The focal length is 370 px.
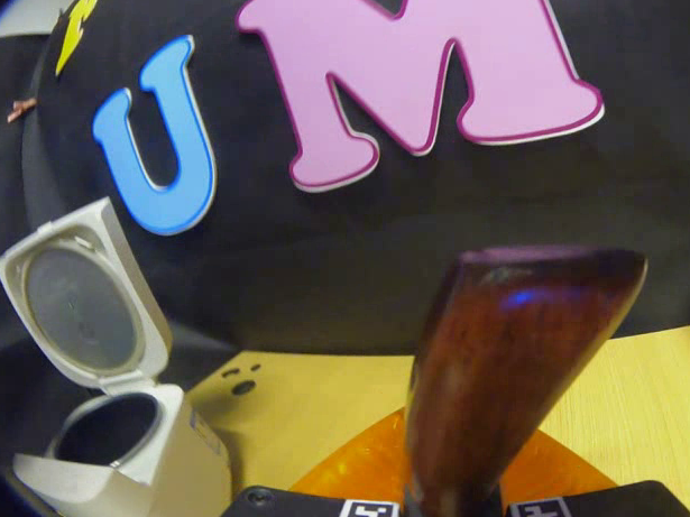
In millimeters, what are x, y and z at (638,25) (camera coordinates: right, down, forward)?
(270, -275, 192)

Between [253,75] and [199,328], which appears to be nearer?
[253,75]

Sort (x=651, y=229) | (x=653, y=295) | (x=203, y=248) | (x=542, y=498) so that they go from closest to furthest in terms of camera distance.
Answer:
(x=542, y=498), (x=651, y=229), (x=653, y=295), (x=203, y=248)

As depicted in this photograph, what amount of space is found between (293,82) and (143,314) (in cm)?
35.3

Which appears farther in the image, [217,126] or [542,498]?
[217,126]

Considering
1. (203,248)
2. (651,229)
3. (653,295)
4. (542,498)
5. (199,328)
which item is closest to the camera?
(542,498)

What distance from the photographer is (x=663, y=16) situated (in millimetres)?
170

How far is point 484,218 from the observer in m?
0.384

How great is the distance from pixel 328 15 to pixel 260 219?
1.023 feet

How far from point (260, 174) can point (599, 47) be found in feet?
1.411

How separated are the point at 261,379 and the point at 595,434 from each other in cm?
59.9

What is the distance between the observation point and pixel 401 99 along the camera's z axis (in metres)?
0.337

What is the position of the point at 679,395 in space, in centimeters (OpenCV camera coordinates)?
(35.2, 18.3, 23.8)

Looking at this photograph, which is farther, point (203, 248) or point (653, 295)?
point (203, 248)

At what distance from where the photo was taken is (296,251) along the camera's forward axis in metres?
0.512

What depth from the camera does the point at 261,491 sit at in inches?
3.00

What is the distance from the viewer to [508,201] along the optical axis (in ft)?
1.185

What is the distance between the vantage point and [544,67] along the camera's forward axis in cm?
26.2

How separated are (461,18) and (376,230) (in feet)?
0.974

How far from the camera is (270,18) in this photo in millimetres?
334

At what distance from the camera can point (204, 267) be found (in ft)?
2.003

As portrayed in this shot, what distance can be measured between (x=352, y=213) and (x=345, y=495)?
38.6 cm

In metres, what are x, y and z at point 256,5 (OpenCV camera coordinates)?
(-0.138, -0.344, 0.330)
